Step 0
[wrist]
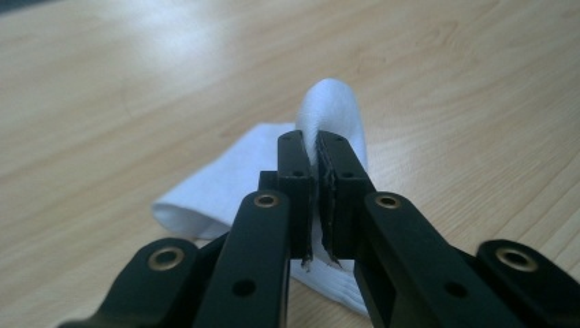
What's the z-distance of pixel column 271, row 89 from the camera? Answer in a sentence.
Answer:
As far as I can tell, pixel column 271, row 89 is 22.9 centimeters from the camera.
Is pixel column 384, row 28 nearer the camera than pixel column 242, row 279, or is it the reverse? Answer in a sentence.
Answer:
Comparing pixel column 384, row 28 and pixel column 242, row 279, the smaller distance from the camera belongs to pixel column 242, row 279.
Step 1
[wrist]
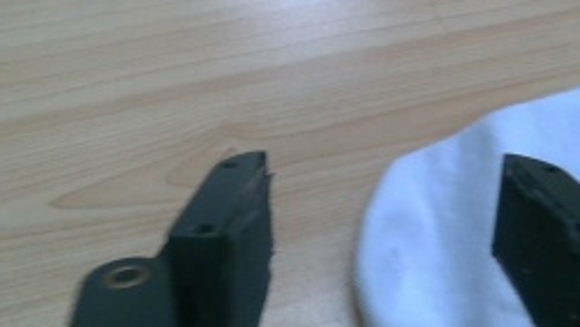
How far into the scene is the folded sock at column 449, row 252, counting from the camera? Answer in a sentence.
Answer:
The z-distance from the camera to the folded sock at column 449, row 252 is 15.4 centimeters.
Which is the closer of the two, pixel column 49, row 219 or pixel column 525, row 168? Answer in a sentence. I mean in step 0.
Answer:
Between pixel column 49, row 219 and pixel column 525, row 168, the one that comes first in depth is pixel column 49, row 219.
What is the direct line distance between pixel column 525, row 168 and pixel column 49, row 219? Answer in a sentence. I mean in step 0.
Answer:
A string stretched from pixel column 525, row 168 to pixel column 49, row 219 would measure 31.0 centimeters.
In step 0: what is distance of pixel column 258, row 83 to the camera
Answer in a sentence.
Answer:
The picture puts pixel column 258, row 83 at a depth of 23.2 centimeters.
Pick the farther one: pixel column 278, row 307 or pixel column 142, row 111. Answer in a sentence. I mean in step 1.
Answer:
Given pixel column 278, row 307 and pixel column 142, row 111, the farther one from the lens is pixel column 142, row 111.
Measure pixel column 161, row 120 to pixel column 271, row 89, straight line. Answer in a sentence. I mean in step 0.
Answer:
As the crow flies, pixel column 161, row 120 to pixel column 271, row 89 is 8.4 centimeters.
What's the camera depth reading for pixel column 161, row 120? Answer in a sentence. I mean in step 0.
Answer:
From the lens, pixel column 161, row 120 is about 20.9 centimeters away.
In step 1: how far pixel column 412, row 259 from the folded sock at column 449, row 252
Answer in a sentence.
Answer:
The Euclidean distance from pixel column 412, row 259 to the folded sock at column 449, row 252 measures 1.2 centimeters.
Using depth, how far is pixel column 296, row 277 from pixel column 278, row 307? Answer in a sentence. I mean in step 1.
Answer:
The segment joining pixel column 296, row 277 and pixel column 278, row 307 has a length of 1.2 centimeters.
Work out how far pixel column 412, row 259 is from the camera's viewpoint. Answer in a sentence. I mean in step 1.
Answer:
Relative to the camera, pixel column 412, row 259 sits at a depth of 15.4 centimeters.
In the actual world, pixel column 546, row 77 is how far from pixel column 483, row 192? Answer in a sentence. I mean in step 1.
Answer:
The direct distance between pixel column 546, row 77 and pixel column 483, row 192 works out to 8.2 centimeters.
